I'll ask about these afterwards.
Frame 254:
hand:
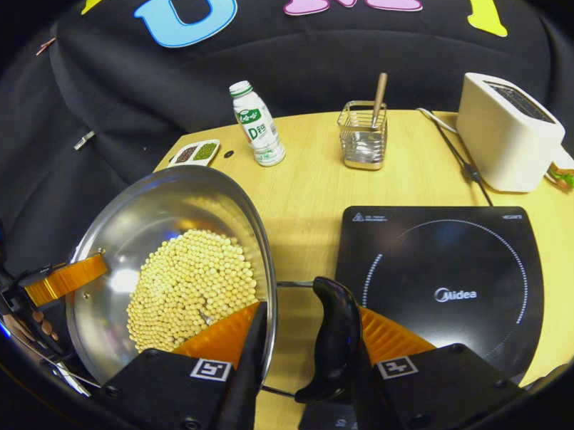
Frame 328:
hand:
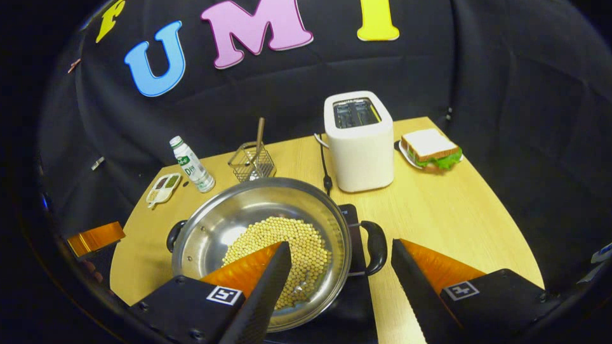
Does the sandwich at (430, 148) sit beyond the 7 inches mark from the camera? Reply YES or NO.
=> YES.
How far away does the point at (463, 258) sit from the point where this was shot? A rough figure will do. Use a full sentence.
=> The point at (463, 258) sits 9 inches from the camera.
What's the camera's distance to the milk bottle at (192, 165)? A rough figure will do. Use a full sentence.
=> Measured from the camera, the milk bottle at (192, 165) is 21 inches away.
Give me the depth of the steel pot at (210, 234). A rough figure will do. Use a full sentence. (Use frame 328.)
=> From the lens, the steel pot at (210, 234) is about 13 inches away.
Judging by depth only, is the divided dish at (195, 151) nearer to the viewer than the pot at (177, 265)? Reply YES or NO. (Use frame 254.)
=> NO.
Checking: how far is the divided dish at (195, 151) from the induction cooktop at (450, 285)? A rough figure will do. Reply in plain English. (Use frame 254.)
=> Straight-line distance, the divided dish at (195, 151) to the induction cooktop at (450, 285): 26 inches.
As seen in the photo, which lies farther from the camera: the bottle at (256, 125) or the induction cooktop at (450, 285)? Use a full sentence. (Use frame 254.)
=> When the bottle at (256, 125) and the induction cooktop at (450, 285) are compared by camera distance, the farther is the bottle.
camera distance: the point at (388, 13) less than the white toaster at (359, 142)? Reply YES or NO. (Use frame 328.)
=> NO.
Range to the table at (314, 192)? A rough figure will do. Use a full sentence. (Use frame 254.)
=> Measured from the camera, the table at (314, 192) is 16 inches away.
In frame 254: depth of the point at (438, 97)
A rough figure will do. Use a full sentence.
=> In camera coordinates, the point at (438, 97) has a depth of 20 inches.
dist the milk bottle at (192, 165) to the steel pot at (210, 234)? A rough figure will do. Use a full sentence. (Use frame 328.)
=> The vector from the milk bottle at (192, 165) to the steel pot at (210, 234) has a length of 12 inches.
